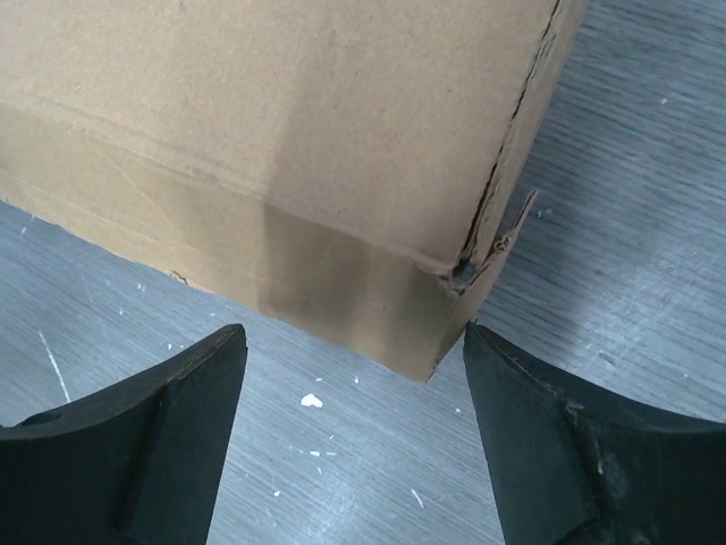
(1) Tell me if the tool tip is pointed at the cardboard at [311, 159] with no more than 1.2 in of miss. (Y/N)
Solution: N
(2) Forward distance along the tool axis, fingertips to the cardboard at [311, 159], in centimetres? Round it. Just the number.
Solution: 1
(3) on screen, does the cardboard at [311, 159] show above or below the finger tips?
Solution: above
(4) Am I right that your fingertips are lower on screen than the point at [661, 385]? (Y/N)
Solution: N
